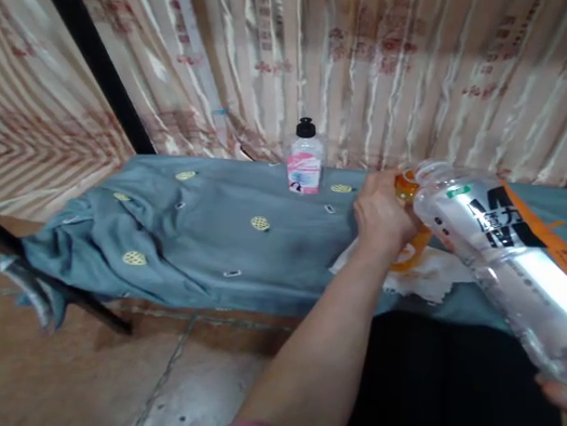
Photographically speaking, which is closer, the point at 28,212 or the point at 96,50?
the point at 96,50

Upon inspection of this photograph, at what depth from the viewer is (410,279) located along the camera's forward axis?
0.50 metres

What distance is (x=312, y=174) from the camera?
58.1cm

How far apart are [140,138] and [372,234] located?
1.980 feet

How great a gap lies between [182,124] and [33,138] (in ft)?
2.21

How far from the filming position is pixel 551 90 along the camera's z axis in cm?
75.8

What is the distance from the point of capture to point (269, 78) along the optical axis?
905mm

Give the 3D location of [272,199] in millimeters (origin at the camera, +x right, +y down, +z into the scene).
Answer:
(-16, -36, 641)

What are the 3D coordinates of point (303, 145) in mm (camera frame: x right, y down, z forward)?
(35, -146, 547)

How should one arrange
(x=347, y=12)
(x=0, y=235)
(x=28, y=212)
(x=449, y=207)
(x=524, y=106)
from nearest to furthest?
1. (x=449, y=207)
2. (x=0, y=235)
3. (x=347, y=12)
4. (x=524, y=106)
5. (x=28, y=212)

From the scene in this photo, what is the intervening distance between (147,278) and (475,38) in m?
0.91

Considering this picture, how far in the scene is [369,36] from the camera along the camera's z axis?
28.30 inches

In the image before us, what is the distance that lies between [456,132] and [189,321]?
3.143 feet

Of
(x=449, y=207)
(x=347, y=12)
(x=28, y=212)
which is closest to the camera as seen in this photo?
(x=449, y=207)

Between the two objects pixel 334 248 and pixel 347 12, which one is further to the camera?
pixel 347 12

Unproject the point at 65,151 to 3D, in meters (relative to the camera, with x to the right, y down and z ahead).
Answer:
(-0.897, -0.356, 1.524)

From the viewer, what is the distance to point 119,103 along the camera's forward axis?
647 millimetres

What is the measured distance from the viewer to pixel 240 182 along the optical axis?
673mm

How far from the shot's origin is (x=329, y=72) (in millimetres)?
854

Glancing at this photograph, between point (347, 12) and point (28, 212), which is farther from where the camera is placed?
point (28, 212)

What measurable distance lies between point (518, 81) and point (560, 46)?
5.10 inches

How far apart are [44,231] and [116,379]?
48.8 cm

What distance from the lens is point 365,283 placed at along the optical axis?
0.33 m
